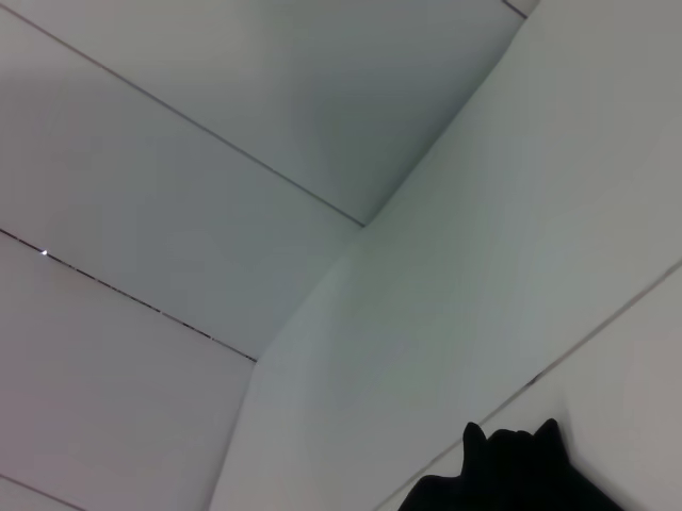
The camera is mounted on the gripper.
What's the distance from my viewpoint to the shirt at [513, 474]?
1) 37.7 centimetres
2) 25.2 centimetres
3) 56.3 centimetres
1) 37.7 centimetres
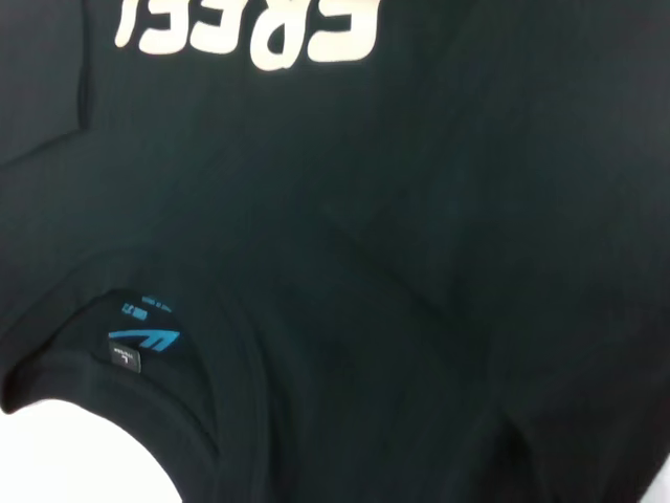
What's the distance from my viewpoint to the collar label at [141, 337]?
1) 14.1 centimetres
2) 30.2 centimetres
2) 30.2 centimetres
